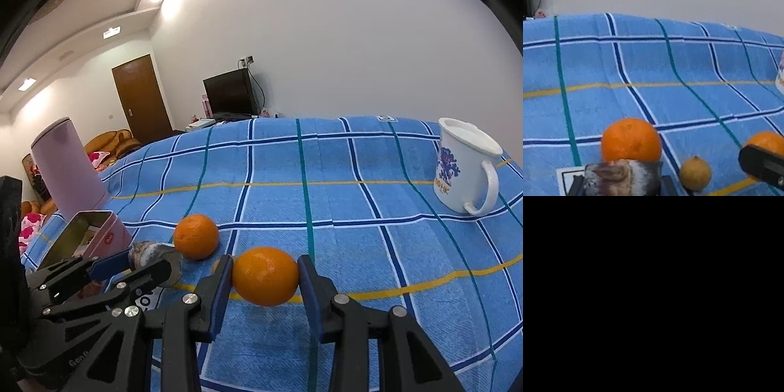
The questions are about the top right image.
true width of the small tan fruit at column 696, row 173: 2.6 centimeters.
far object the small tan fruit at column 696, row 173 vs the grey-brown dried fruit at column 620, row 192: The small tan fruit.
